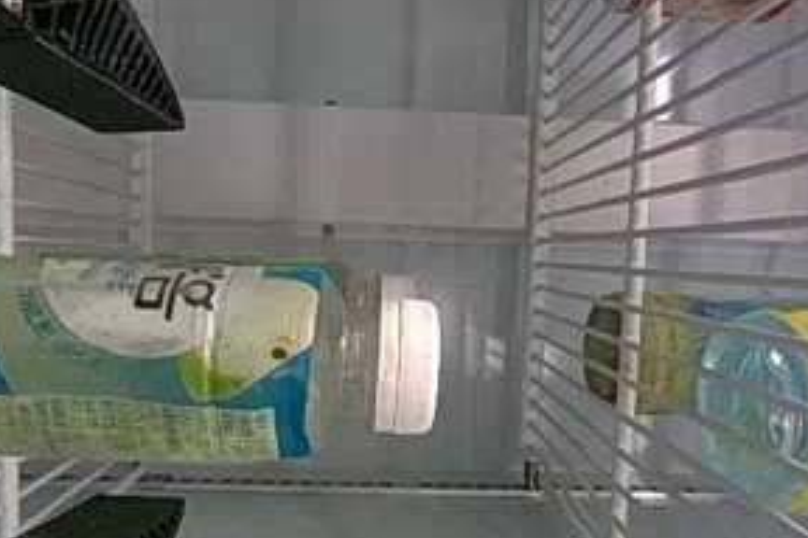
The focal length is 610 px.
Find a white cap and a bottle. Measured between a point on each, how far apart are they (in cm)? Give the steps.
White cap: at (408, 346), depth ~ 17.1 cm
Bottle: at (152, 360), depth ~ 15.3 cm
Offset in the image plane ~ 6.4 cm
Depth offset = 17.1 - 15.3 = 1.8 cm
Straight-line distance = sqrt(offset in the image plane**2 + depth offset**2) = sqrt(6.4**2 + 1.8**2) = 6.6 cm
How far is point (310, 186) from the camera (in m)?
0.44
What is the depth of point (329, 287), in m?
0.17
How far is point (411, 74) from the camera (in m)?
0.45
